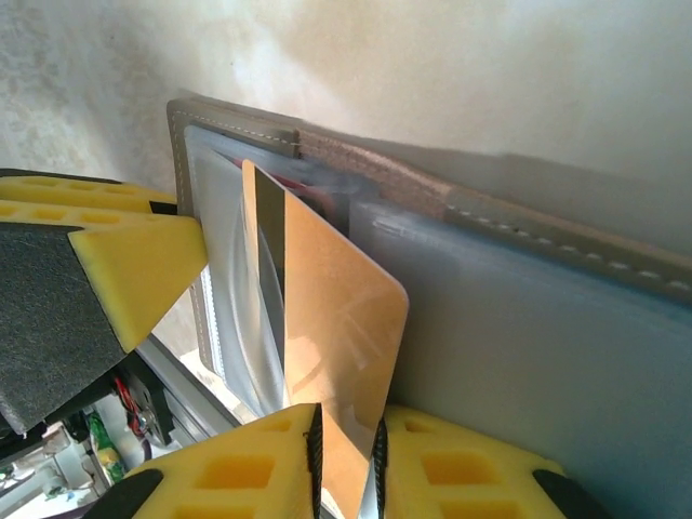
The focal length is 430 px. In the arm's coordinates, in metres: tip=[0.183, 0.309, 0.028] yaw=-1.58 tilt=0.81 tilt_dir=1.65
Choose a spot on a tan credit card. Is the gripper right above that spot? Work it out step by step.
Tan credit card: at (331, 313)
Where the gripper would land: (351, 422)
Offset right in the picture ≈ -0.010 m
Offset up in the picture ≈ 0.023 m
Picture right, in the arm's axes = (cos(yaw), sin(yaw)) = (cos(-1.58), sin(-1.58)) = (-0.009, -1.000)
Picture up, in the arm's axes = (-sin(yaw), cos(yaw)) = (1.000, -0.009)
Move = offset right × picture right + offset up × picture up = -0.010 × (-0.009, -1.000) + 0.023 × (1.000, -0.009) = (0.023, 0.010) m
Goal = tip + move = (0.183, 0.309) + (0.023, 0.010) = (0.206, 0.319) m
Length of the move = √(0.023² + 0.010²) = 0.025 m
Lined up (within 0.02 m)? 0.025 ≥ 0.02, so no
